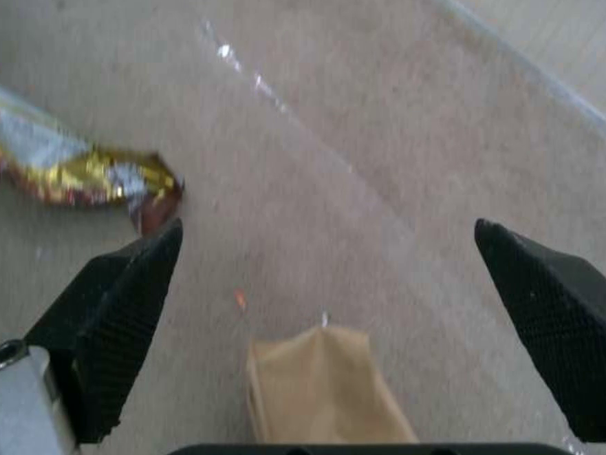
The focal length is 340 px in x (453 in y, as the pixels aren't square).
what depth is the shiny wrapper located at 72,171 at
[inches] approximately 9.3 in
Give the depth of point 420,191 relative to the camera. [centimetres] approximately 32.9 cm
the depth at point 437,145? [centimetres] approximately 36.9 cm
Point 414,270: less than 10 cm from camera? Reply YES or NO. NO
